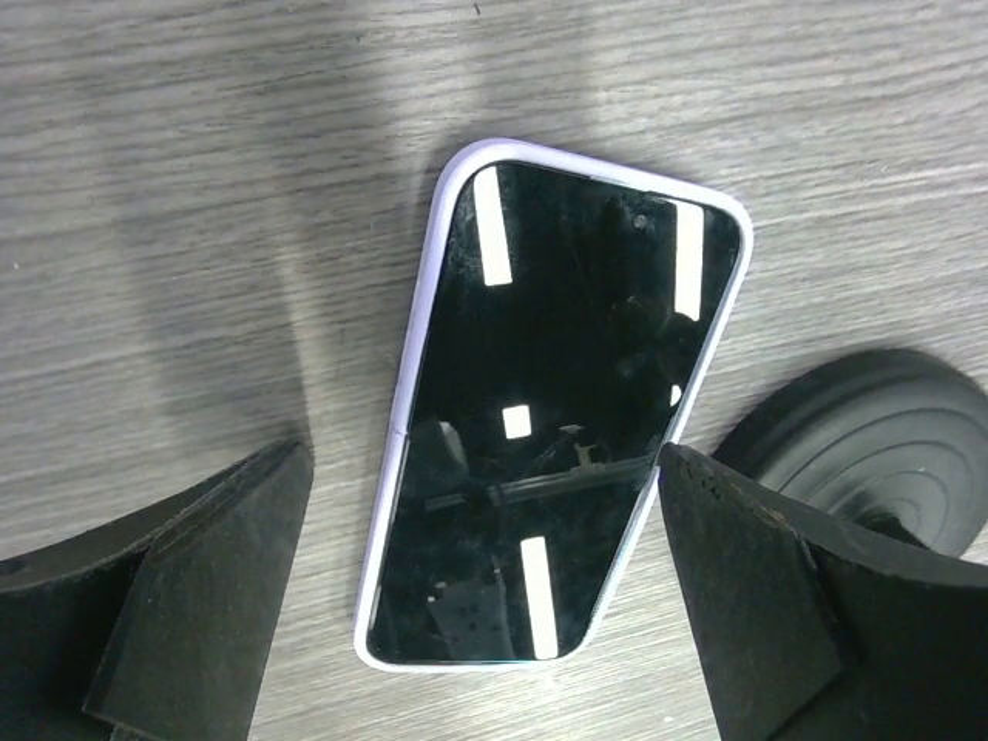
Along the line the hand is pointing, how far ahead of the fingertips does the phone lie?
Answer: 0.3 inches
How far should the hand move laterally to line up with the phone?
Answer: 0.7 inches right
